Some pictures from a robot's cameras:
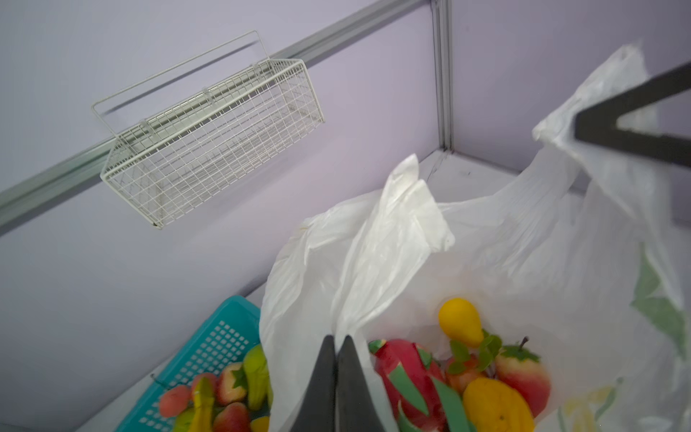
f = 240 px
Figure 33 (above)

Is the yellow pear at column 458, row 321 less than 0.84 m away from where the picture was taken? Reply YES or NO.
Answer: YES
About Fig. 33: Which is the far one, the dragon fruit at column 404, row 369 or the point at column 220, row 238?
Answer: point at column 220, row 238
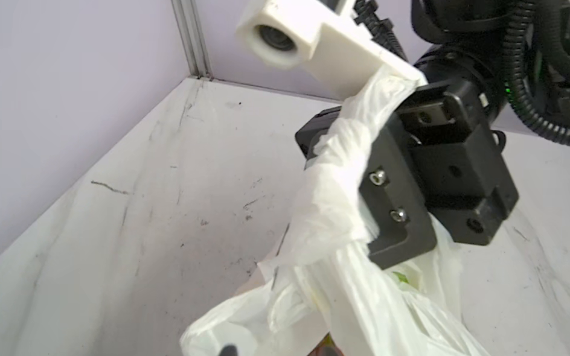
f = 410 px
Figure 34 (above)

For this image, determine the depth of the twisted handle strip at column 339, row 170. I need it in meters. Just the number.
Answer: 0.147
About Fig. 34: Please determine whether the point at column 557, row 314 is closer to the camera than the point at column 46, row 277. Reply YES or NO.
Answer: YES
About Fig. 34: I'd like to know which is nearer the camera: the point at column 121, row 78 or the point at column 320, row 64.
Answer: point at column 320, row 64
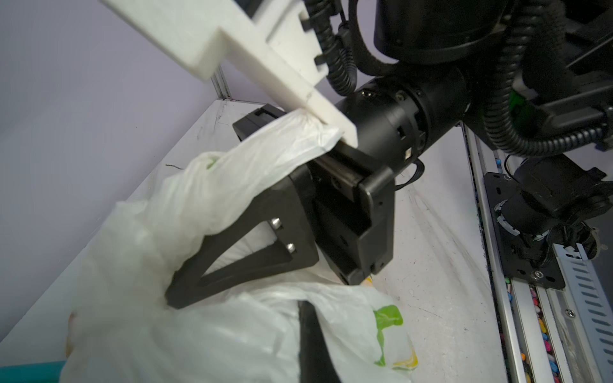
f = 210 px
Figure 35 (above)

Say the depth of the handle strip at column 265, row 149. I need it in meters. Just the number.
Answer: 0.081
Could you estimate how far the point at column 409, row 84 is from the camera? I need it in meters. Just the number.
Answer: 0.110
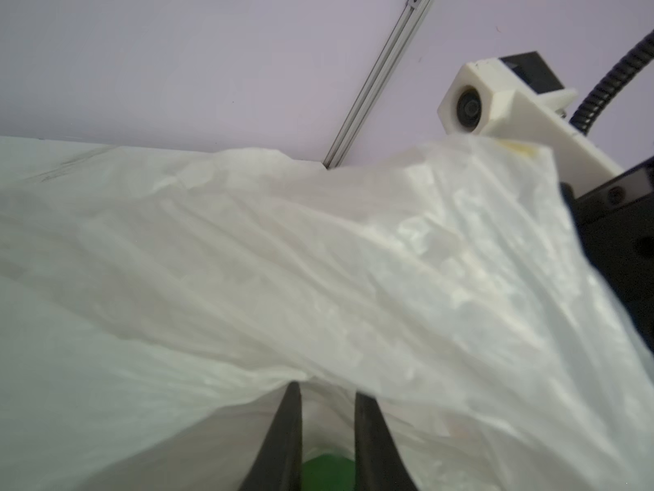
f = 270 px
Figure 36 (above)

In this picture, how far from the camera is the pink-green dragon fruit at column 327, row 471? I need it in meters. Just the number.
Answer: 0.061
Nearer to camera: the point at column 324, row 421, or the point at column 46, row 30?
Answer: point at column 324, row 421
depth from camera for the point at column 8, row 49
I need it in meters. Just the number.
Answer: 0.288
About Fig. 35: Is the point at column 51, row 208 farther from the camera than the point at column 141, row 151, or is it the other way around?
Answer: point at column 141, row 151
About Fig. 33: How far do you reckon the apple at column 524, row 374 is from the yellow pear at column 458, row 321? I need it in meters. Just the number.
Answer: 0.088
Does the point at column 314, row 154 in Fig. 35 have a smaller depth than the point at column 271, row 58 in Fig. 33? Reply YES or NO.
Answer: YES
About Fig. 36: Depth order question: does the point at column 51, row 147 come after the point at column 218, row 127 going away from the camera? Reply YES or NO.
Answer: NO
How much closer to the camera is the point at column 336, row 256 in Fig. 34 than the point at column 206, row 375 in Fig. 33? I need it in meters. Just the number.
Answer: 0.272
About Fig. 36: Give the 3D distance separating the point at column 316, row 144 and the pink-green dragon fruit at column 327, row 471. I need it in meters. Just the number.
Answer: 0.667
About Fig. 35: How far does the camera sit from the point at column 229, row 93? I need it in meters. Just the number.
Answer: 0.741
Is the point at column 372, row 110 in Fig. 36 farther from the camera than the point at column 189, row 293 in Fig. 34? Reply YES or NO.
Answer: YES
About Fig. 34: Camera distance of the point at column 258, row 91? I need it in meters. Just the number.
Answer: 0.712
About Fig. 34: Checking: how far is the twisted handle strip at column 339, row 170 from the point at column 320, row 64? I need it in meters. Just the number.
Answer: 0.070
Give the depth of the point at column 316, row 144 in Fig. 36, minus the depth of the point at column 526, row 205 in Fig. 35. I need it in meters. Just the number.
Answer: 0.344
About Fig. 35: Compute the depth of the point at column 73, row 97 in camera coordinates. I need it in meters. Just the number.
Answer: 0.386
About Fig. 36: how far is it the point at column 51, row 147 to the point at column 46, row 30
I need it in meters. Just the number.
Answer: 0.116
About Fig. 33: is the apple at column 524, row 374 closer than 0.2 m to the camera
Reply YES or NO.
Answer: NO
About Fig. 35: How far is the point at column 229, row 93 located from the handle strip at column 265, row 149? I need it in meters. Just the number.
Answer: 0.758
